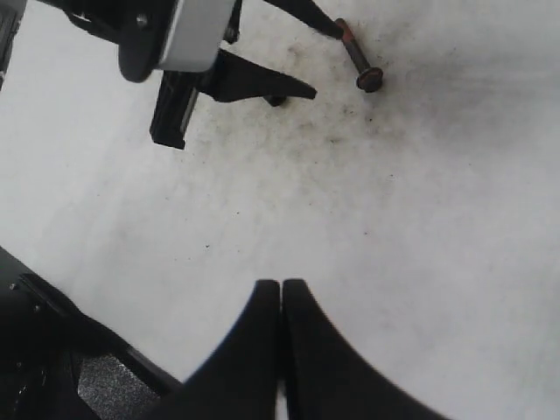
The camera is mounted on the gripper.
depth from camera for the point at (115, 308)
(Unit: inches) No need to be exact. 18 in
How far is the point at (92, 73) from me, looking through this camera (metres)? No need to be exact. 0.57 m
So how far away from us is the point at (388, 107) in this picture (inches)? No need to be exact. 13 in
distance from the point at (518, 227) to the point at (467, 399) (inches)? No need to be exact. 4 in
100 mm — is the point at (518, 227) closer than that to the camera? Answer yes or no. No
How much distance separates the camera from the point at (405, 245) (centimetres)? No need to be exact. 29 cm
